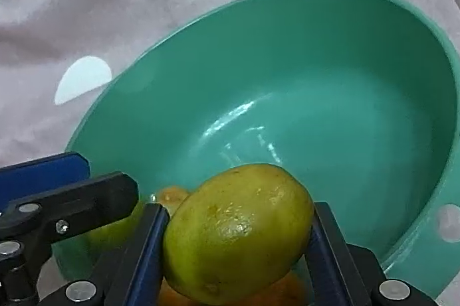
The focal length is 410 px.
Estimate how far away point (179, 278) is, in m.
0.102
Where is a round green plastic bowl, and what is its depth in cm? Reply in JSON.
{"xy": [338, 85], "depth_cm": 25.8}
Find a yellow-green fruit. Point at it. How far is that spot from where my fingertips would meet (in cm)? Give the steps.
Where the fingertips would meet: at (241, 219), depth ≈ 12.9 cm
Yellow-green fruit: at (241, 229), depth ≈ 10.0 cm
Forward = object depth - fingertip depth = 10.0 - 12.9 = -2.9 cm
Right of the fingertips ≈ 0.0 cm
Down from the fingertips ≈ -0.6 cm
Distance = √(forward² + right² + down²) = √((-2.9)² + 0.0² + (-0.6)²) = 3.0 cm
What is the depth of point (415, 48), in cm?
19.0
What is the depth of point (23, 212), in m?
0.113
